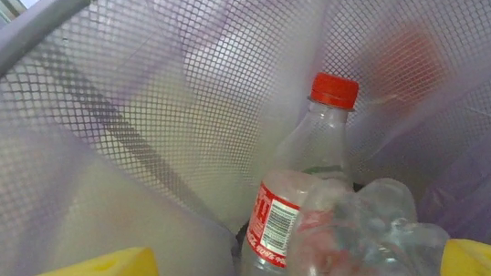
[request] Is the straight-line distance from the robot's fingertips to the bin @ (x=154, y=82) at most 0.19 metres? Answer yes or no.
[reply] yes
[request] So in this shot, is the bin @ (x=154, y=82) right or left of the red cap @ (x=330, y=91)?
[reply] left
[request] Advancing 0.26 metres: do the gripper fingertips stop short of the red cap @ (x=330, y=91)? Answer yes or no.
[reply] no
